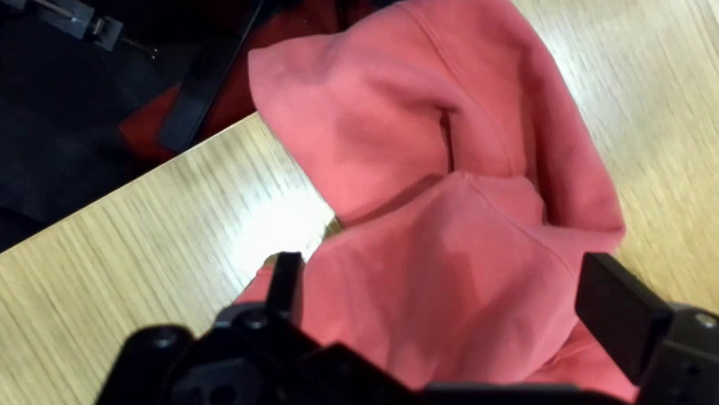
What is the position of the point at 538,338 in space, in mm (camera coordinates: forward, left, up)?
(273, -94, -72)

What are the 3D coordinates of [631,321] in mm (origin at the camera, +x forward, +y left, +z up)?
(132, -69, -30)

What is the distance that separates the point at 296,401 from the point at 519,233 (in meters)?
0.228

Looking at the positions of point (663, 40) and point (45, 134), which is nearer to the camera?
point (663, 40)

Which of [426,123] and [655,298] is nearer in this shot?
[655,298]

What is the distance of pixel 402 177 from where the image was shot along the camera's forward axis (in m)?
0.337

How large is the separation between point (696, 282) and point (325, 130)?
280mm

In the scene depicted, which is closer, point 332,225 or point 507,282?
point 507,282

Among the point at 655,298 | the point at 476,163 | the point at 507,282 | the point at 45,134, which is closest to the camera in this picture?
the point at 655,298

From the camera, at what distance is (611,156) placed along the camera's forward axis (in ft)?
1.165

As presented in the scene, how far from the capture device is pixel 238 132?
0.347 m

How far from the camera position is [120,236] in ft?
1.165

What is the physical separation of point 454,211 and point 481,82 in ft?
0.292

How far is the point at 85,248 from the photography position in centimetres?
35.6

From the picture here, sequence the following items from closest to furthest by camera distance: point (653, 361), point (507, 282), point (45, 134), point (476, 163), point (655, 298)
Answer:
point (653, 361) → point (655, 298) → point (507, 282) → point (476, 163) → point (45, 134)

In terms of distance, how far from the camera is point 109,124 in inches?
45.19

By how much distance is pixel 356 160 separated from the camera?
33.4 cm

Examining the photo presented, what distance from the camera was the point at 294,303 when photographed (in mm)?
128

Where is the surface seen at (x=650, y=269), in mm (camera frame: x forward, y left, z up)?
(364, -203, -47)

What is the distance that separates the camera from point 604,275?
0.475 feet

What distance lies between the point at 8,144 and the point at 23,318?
3.252ft

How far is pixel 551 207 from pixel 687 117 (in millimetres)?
115

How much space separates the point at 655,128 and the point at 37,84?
1.228 m
